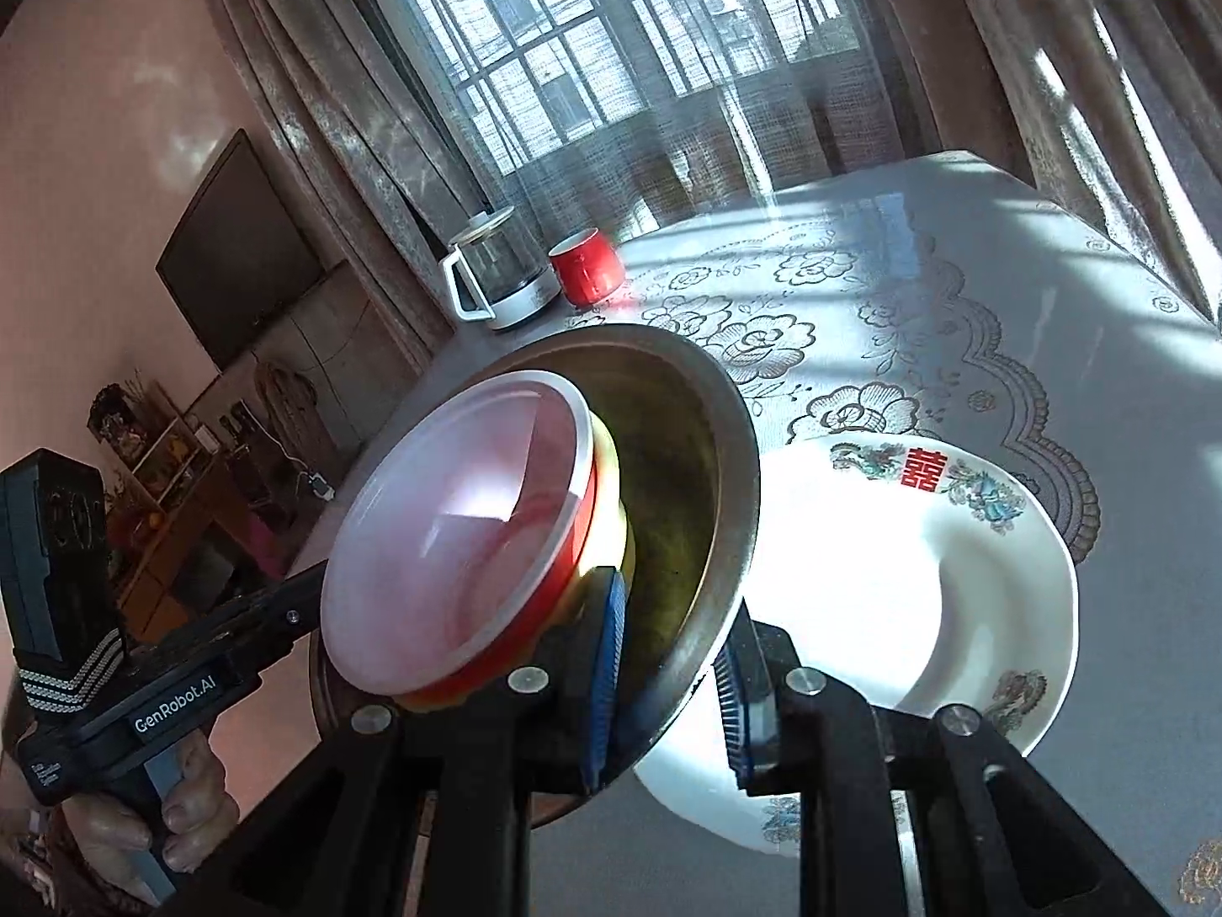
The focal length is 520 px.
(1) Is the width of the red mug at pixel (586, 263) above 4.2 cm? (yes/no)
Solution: Yes
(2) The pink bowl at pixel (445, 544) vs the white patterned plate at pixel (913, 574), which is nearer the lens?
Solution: pink bowl
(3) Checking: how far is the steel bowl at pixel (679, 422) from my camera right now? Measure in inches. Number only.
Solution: 5.7
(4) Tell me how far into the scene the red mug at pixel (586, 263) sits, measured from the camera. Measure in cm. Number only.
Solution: 65.6
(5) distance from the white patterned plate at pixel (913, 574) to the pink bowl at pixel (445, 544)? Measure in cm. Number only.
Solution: 19.7
